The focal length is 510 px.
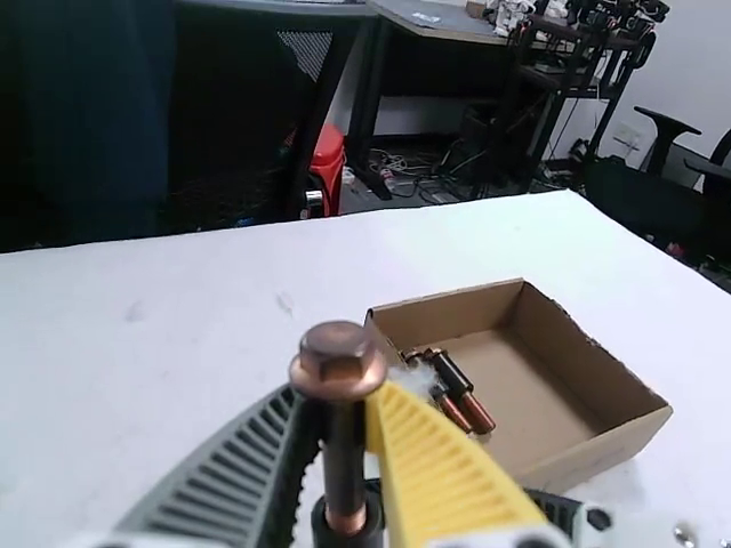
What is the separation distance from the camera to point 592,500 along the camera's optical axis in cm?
32.8

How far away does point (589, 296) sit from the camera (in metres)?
0.526

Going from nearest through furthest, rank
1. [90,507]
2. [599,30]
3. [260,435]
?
1. [260,435]
2. [90,507]
3. [599,30]

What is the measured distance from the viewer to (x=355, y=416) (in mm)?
107

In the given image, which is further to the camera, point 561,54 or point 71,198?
point 561,54

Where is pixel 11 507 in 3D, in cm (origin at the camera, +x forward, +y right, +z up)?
(26.3, -18.3, -12.0)

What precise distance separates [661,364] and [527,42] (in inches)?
74.65

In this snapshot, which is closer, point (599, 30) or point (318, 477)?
point (318, 477)

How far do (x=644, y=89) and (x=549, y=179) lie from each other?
23.05 inches

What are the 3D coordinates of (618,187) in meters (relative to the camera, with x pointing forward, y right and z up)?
(1.711, 0.829, 0.285)

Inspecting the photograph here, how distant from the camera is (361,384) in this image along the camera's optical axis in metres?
0.105

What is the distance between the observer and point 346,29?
589 mm

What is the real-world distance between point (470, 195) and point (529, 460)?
2146mm

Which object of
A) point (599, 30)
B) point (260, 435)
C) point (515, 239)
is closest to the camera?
point (260, 435)

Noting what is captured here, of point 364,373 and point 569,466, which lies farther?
point 569,466

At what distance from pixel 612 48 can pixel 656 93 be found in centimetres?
66.1

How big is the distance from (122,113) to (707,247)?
1722 millimetres

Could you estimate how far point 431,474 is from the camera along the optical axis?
3.44 inches

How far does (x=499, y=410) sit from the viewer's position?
0.375 m

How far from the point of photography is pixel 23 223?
49.9cm

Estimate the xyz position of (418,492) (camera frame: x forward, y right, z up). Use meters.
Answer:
(0.085, 0.008, -0.036)

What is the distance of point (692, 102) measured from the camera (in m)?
2.221

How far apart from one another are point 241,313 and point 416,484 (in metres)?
0.344
